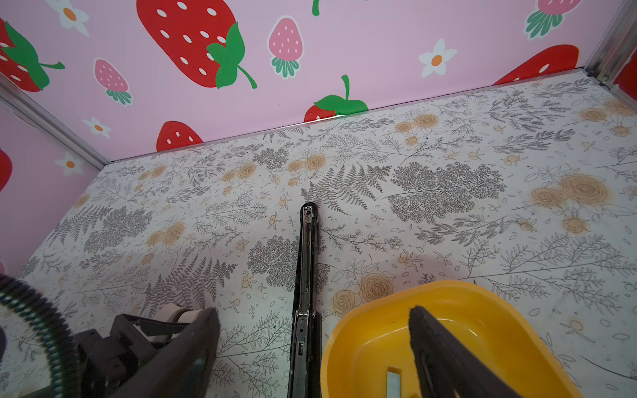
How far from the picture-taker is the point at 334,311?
10.47 inches

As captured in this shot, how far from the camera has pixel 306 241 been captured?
0.30 metres

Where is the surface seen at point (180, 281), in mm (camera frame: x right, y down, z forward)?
(-210, 128, 348)

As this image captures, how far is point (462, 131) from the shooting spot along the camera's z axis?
0.37 m

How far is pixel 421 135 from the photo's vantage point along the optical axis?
0.39m

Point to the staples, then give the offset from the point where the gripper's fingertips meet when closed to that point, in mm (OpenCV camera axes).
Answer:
(394, 382), offset (75, 115, 113)

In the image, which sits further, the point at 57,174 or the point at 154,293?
the point at 57,174

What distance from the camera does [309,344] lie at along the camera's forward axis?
0.23 m

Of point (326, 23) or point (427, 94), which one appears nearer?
point (326, 23)

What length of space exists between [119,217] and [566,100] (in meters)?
0.86

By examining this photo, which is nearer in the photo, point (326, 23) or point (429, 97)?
point (326, 23)

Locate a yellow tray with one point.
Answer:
(344, 337)

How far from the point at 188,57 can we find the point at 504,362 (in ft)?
2.08

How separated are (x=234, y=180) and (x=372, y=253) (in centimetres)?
30.4

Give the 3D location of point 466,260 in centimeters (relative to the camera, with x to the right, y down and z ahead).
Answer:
(17.8, 7.3, 26.1)

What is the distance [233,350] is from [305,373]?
10.5cm

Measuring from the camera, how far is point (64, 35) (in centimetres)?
43.5

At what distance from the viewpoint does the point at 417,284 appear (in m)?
0.26

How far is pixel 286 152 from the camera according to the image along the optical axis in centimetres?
46.4
